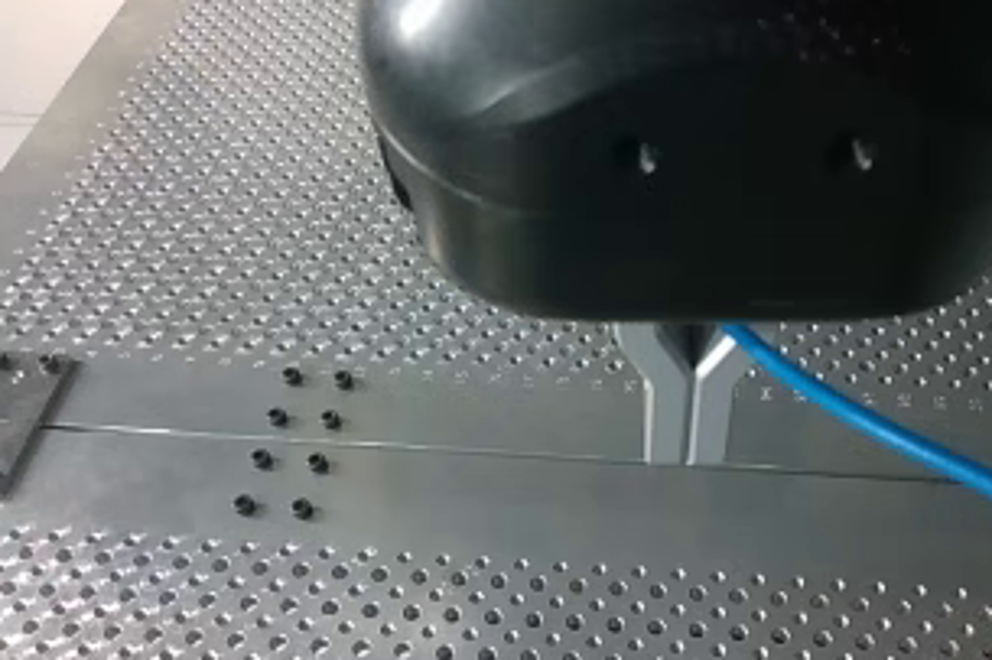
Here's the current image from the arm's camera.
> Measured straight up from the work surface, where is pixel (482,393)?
roughly 0.0cm
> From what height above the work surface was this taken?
roughly 43.7cm
